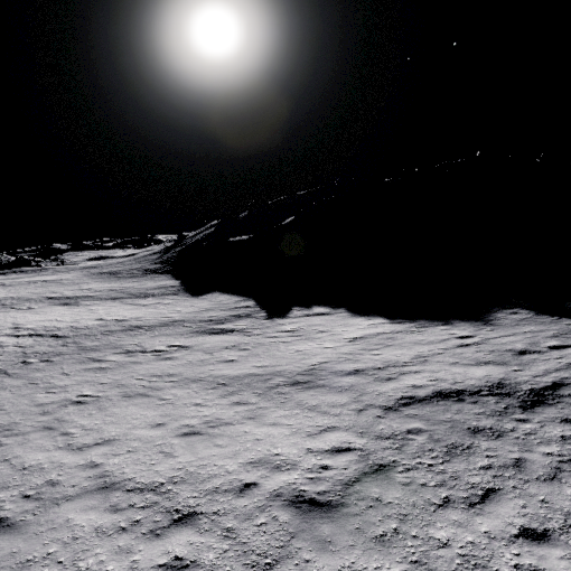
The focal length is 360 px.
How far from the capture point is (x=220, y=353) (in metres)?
16.9

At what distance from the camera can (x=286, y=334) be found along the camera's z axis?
63.0 ft

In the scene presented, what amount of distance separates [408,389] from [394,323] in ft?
25.1

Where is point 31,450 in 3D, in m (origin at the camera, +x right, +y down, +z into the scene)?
(-6.41, 4.25, 9.45)

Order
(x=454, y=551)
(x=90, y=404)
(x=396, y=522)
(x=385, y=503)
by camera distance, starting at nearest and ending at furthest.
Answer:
(x=454, y=551) → (x=396, y=522) → (x=385, y=503) → (x=90, y=404)

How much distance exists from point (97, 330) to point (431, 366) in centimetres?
1967

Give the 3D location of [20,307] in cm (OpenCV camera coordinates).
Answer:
(-2255, 203, 3251)

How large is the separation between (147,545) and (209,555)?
1162 millimetres

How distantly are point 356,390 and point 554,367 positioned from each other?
21.6 feet

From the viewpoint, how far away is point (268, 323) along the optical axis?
22024mm

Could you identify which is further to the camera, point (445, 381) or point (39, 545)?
point (445, 381)

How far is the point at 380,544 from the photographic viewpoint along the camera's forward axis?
568cm

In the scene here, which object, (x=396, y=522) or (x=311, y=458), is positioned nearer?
(x=396, y=522)

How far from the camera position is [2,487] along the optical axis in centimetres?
800

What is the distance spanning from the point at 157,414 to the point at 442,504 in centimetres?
830

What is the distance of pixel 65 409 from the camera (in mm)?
11871

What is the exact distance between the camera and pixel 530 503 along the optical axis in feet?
20.2

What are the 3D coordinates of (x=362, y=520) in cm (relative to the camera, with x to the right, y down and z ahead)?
(140, 429, 623)

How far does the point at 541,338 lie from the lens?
13.4 metres

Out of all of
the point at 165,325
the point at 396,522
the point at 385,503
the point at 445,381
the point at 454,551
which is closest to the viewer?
the point at 454,551

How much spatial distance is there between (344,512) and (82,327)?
22.5m

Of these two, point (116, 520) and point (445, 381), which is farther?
point (445, 381)

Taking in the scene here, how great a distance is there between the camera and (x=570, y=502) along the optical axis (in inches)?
237
